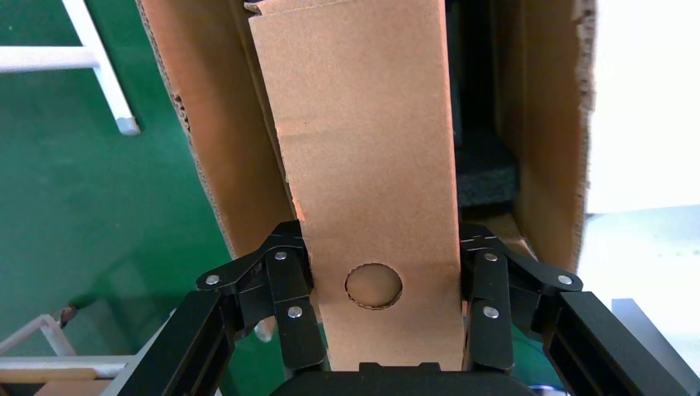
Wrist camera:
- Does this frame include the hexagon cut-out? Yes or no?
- no
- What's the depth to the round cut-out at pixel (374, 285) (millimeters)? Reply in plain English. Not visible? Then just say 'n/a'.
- 135 millimetres.
